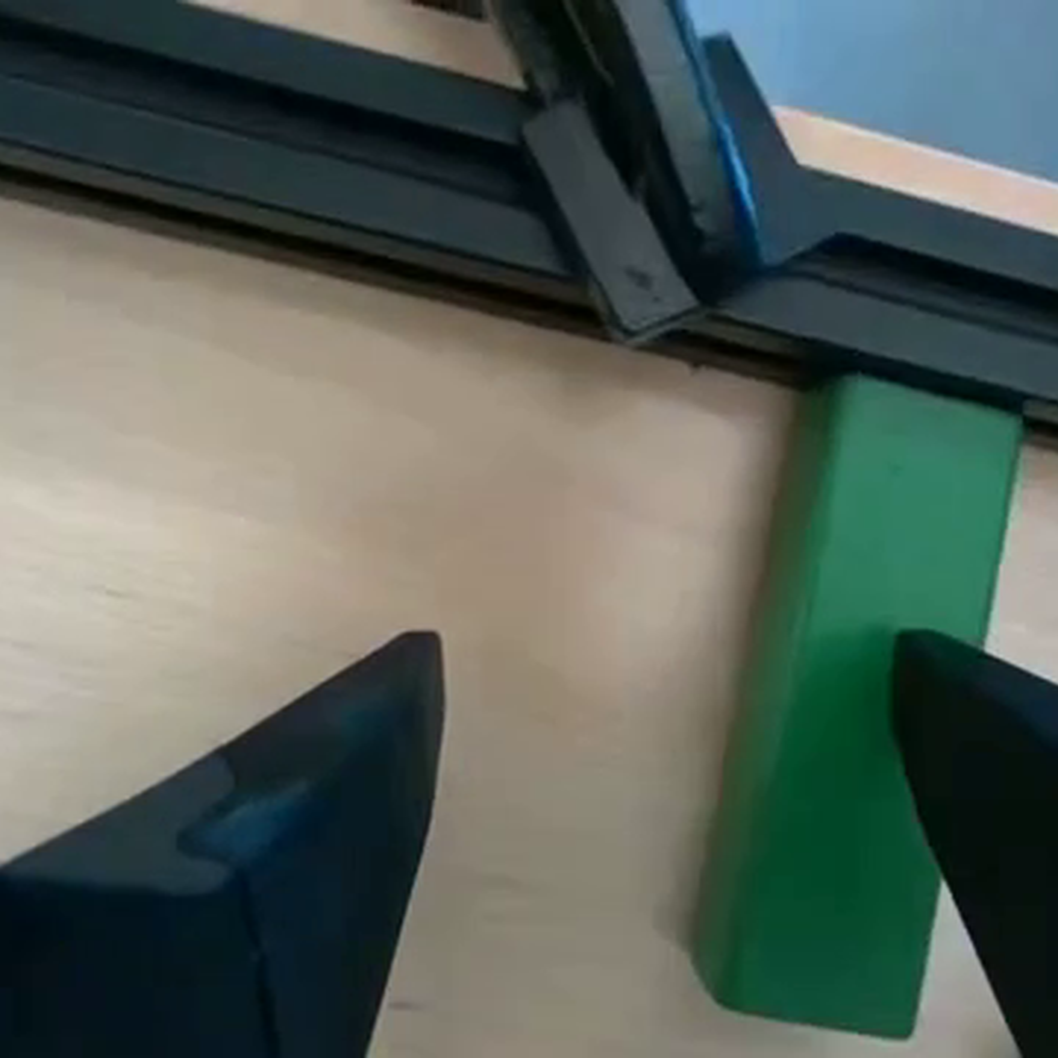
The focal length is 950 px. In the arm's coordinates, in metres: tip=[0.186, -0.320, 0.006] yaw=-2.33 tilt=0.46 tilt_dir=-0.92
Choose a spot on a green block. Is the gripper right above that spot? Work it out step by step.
Green block: at (847, 697)
Where the gripper would land: (648, 676)
Gap right in the picture: about 0.022 m
Gap up in the picture: about -0.001 m
Picture right, in the arm's axes = (cos(yaw), sin(yaw)) = (cos(-2.33), sin(-2.33)) = (-0.688, -0.725)
Picture up, in the arm's axes = (-sin(yaw), cos(yaw)) = (0.725, -0.688)
Move = gap right * picture right + gap up * picture up = 0.022 * (-0.688, -0.725) + (-0.001) * (0.725, -0.688) = (-0.016, -0.015) m
Goal = tip + move = (0.186, -0.320) + (-0.016, -0.015) = (0.170, -0.335) m
Distance to move = sqrt((-0.016)^2 + (-0.015)^2) = 0.022 m
Lined up (within 0.02 m)? 0.022 >= 0.02, so no
